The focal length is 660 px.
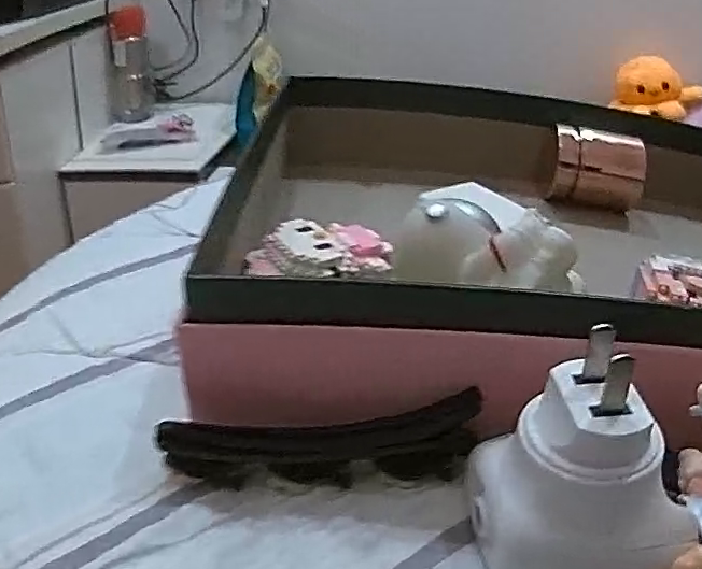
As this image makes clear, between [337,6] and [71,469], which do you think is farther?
[337,6]

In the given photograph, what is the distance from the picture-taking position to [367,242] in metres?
0.260

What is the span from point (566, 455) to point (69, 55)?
50.80 inches

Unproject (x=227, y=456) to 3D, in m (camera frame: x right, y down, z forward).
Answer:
(-0.035, 0.047, 0.180)

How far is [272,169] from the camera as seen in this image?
331 mm

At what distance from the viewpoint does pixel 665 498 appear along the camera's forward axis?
5.77 inches

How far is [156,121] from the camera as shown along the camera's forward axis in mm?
1394

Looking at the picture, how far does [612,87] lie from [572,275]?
4.290ft

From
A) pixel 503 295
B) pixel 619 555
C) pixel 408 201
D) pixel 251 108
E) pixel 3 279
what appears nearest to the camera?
pixel 619 555

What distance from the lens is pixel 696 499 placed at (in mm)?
153

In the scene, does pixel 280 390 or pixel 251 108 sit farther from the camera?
pixel 251 108

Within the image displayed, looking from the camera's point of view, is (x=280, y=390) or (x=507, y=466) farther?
(x=280, y=390)

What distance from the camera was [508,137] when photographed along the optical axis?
38.0cm

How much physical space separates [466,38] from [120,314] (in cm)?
126.8

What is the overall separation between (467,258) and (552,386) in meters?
0.077

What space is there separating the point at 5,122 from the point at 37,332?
0.939m

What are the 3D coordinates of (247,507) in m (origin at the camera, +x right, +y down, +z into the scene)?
(-0.030, 0.061, 0.176)

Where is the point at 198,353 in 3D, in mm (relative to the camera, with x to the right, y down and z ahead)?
(-43, 18, 182)

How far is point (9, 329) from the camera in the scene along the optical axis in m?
0.250

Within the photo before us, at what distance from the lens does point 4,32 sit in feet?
3.208

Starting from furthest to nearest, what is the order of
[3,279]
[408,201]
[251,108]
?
1. [251,108]
2. [3,279]
3. [408,201]

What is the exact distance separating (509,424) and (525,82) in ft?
4.354

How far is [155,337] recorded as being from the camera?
0.802 ft
